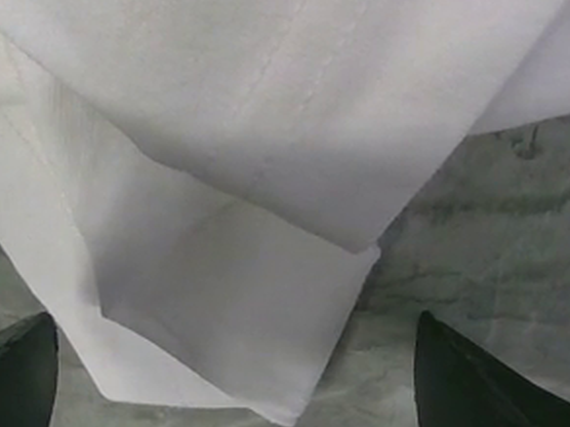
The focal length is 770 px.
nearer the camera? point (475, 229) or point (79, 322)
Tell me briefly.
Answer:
It looks like point (475, 229) is nearer.
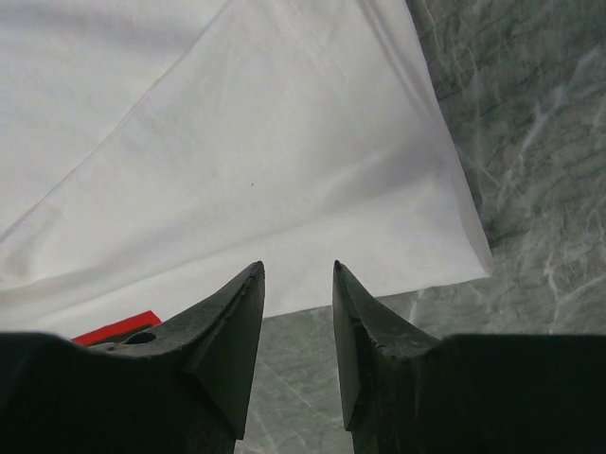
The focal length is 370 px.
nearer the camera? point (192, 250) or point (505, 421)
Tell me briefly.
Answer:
It looks like point (505, 421) is nearer.
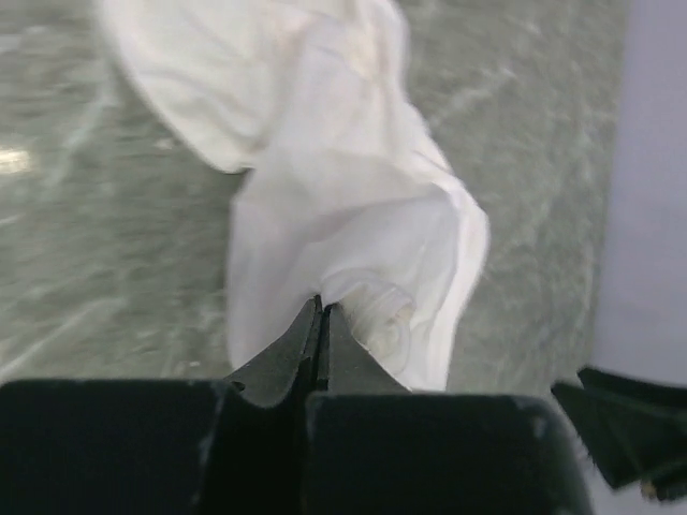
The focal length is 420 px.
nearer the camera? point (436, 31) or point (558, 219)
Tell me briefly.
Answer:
It looks like point (436, 31) is nearer.
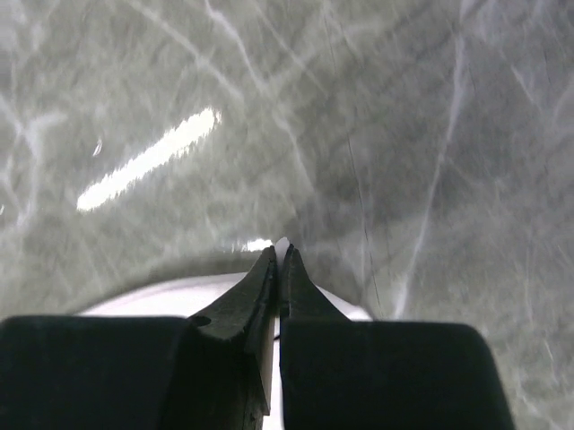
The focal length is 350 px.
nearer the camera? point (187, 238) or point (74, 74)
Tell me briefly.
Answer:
It looks like point (74, 74) is nearer.
